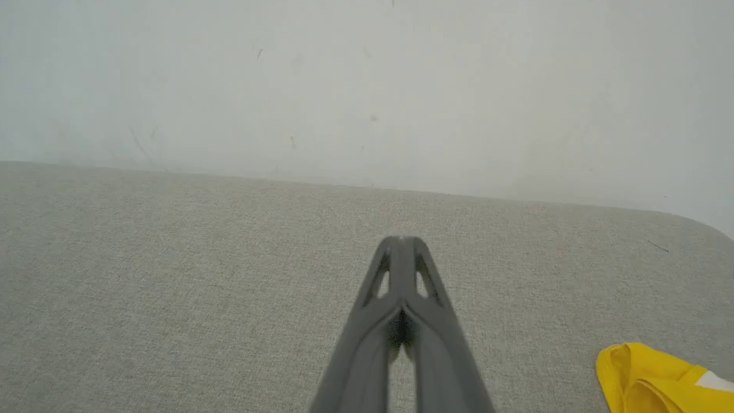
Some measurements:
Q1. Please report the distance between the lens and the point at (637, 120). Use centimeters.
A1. ~48.1 cm.

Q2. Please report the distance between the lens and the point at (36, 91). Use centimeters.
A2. ~65.8 cm.

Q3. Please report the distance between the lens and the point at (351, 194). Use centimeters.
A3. ~43.9 cm.

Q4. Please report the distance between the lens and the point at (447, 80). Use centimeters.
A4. ~50.6 cm.

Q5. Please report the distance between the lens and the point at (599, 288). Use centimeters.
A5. ~30.5 cm.

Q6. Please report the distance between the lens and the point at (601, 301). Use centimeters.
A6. ~29.2 cm.

